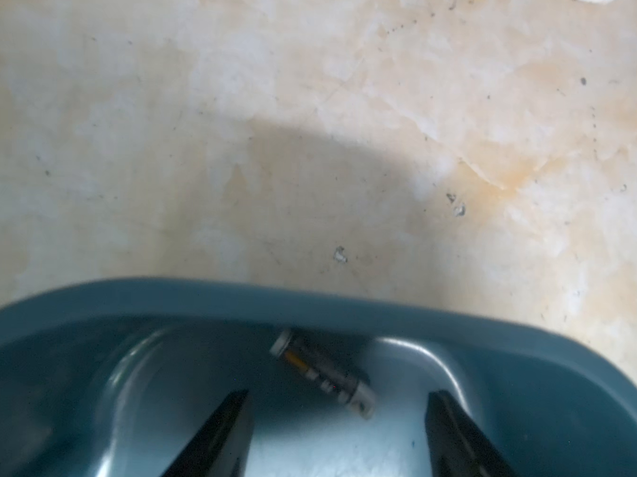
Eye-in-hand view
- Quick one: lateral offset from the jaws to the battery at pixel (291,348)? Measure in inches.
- left 0.8 in
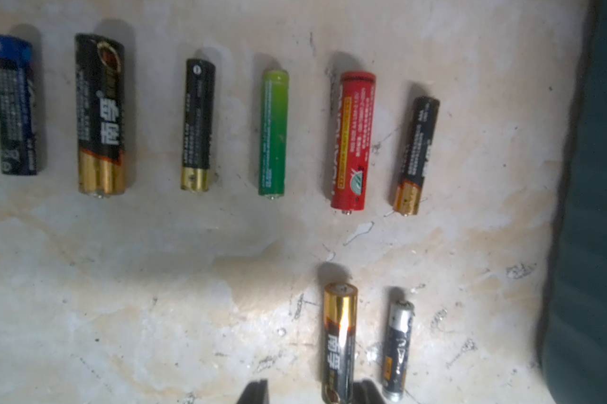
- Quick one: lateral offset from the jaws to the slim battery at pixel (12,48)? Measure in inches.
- left 3.9 in
